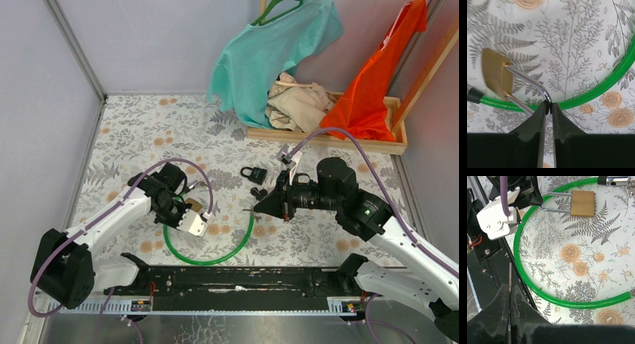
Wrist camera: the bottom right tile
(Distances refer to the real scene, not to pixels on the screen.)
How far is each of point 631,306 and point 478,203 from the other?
464 mm

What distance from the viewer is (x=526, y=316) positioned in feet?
0.28

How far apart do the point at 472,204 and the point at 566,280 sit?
1.209ft

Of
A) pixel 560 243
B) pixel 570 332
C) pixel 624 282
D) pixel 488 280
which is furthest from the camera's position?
pixel 488 280

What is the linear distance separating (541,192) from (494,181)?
0.22 metres

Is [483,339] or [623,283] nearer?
[483,339]

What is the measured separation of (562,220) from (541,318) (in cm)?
38.7

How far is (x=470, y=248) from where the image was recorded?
20.60 inches

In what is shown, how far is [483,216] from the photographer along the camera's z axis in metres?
0.27

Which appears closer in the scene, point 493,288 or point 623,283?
point 623,283

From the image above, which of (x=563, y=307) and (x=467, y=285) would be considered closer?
(x=563, y=307)

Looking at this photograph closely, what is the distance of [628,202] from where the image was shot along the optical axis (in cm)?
41.8

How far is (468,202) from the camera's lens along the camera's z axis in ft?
1.43

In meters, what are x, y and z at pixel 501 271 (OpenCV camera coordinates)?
(-0.120, 0.027, 0.466)

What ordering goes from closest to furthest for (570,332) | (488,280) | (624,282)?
(570,332) → (624,282) → (488,280)

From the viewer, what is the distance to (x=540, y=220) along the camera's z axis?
475mm

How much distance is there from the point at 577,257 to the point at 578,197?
12.3cm

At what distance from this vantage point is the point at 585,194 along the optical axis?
42.8 cm

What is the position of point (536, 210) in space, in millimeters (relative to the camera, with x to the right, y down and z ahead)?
(-37, -121, 489)

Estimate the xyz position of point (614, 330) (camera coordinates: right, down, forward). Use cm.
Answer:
(1.1, 1.2, 3.6)

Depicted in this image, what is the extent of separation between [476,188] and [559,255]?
0.37 meters

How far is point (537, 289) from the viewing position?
412 millimetres

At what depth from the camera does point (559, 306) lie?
15.59 inches
